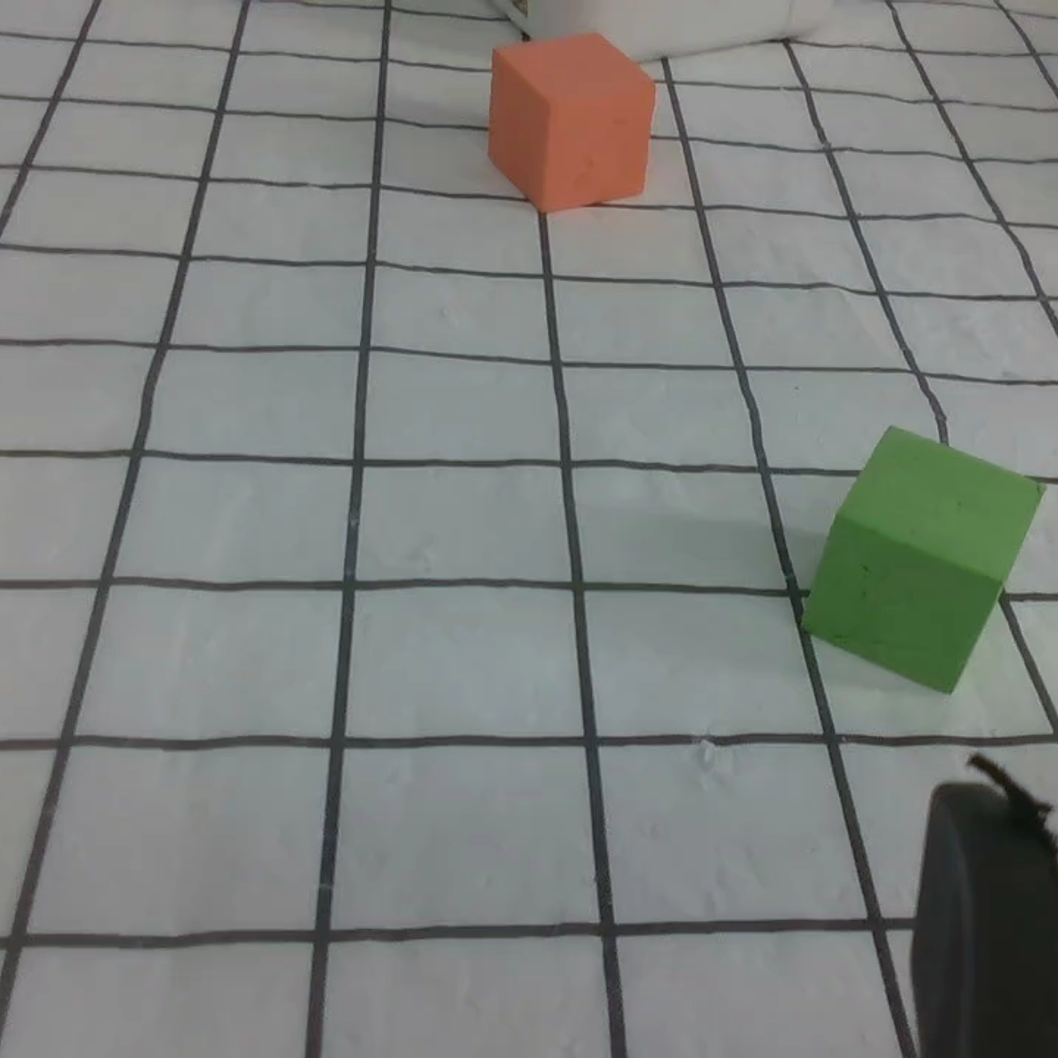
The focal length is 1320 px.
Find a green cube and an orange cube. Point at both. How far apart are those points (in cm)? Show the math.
Green cube: at (923, 559), depth: about 25.2 cm
Orange cube: at (570, 121), depth: about 37.0 cm
Difference in the image plane: about 13.9 cm
Depth difference = 37.0 - 25.2 = 11.8 cm
Straight-line distance = sqrt(difference in the image plane^2 + depth difference^2) = sqrt(13.9^2 + 11.8^2) = 18.2 cm
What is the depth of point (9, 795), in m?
0.23
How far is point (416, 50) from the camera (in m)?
0.45
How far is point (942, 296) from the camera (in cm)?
38.3
